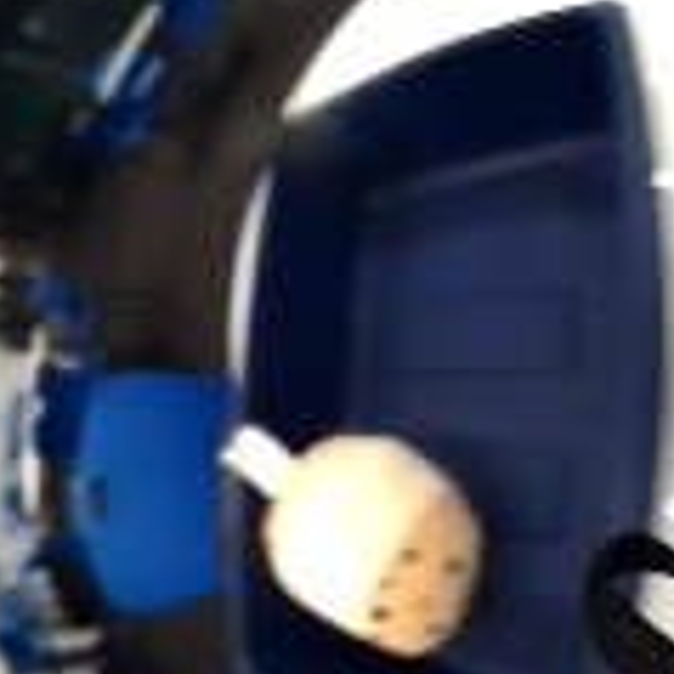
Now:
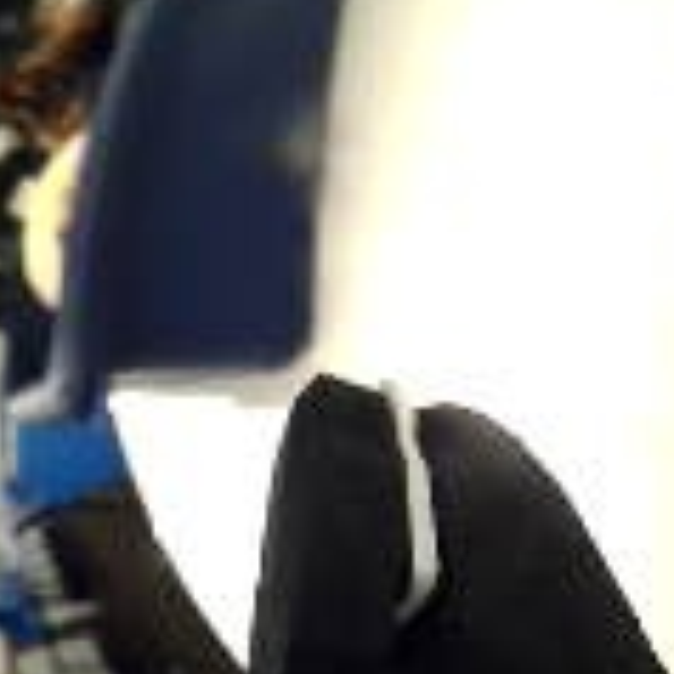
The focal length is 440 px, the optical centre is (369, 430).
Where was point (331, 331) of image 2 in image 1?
out of view
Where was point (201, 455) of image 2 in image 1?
out of view
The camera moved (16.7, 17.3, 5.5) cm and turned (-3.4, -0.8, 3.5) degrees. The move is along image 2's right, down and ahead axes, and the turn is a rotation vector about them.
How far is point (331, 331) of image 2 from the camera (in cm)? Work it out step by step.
Match in image 1: out of view, so can't triangulate
Depth by eye ≈ 17.1 cm
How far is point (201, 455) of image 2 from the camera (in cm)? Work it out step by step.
Match in image 1: out of view, so can't triangulate
Depth by eye ≈ 24.7 cm
